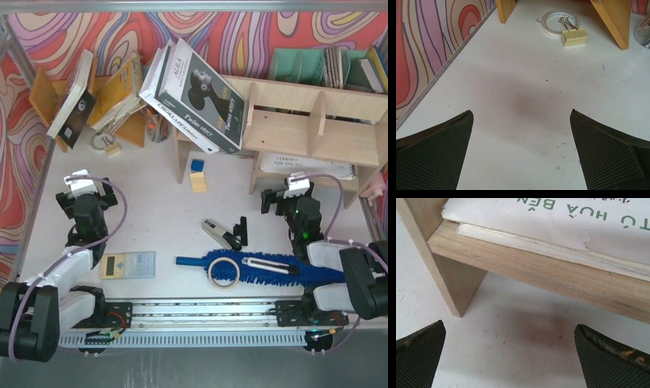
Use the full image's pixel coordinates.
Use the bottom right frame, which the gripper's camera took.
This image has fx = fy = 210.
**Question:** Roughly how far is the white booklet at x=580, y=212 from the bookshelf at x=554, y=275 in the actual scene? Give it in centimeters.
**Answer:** 4.4cm.

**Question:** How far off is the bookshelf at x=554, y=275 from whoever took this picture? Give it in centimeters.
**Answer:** 12.7cm.

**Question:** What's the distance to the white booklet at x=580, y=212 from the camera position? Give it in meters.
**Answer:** 0.135m.

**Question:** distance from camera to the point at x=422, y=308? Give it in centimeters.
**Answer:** 24.2cm.

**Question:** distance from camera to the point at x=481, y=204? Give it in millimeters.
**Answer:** 137mm.

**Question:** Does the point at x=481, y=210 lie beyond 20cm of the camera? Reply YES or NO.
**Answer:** NO.

